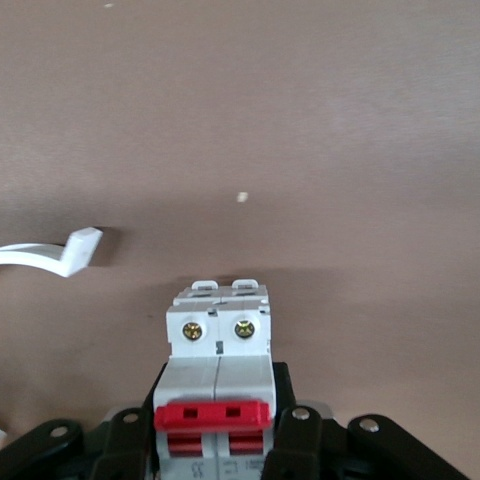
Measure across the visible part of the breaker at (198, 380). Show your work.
Actual size ≈ 3.7 cm
Edges: (157, 380), (274, 380)
Apparent size = 274 − 157 = 117 px
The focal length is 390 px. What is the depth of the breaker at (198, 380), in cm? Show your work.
Depth = focal length × actual size ÷ apparent size = 390 × 3.7 ÷ 117 = 12.3 cm
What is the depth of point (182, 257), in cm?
19.1
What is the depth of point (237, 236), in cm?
18.9
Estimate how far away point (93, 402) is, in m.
0.206
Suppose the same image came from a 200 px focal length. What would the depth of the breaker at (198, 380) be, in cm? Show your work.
Depth = focal length × actual size ÷ apparent size = 200 × 3.7 ÷ 117 = 6.3 cm
